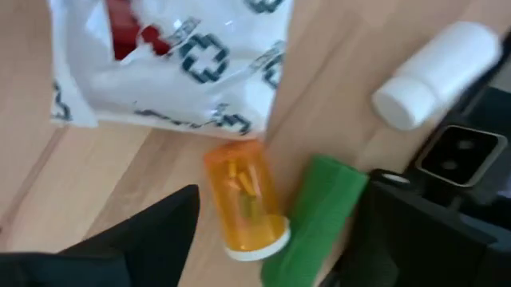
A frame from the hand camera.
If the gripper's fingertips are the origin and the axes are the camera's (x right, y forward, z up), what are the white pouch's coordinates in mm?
(-52, 19, 60)
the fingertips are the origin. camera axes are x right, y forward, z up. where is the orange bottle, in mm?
(-18, 50, -15)
